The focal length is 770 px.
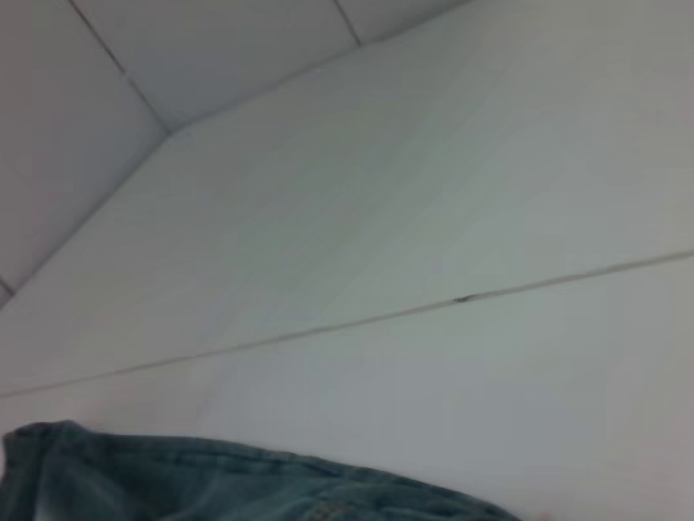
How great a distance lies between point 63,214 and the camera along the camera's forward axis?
1.06 metres

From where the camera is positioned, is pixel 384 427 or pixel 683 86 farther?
pixel 683 86

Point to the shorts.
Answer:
(271,504)

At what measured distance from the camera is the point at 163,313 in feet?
2.21

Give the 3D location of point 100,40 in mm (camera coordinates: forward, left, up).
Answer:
(1133, 353, 316)

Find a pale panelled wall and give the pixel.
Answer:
[207, 23]

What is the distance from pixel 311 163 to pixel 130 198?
39.7 centimetres

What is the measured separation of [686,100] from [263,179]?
17.87 inches

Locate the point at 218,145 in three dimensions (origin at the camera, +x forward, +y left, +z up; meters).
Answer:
(1.044, 0.171, 0.154)

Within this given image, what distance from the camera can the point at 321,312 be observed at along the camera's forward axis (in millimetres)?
519

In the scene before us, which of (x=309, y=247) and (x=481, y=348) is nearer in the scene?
(x=481, y=348)

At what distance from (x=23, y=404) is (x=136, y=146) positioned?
22.23 inches

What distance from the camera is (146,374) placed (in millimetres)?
595

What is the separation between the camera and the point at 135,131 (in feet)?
3.83

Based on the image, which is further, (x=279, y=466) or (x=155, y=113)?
(x=155, y=113)

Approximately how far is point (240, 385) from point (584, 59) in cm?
37.0

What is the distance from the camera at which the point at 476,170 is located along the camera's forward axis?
562 mm

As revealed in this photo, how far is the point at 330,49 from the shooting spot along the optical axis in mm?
1026

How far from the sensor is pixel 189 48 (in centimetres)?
109.4
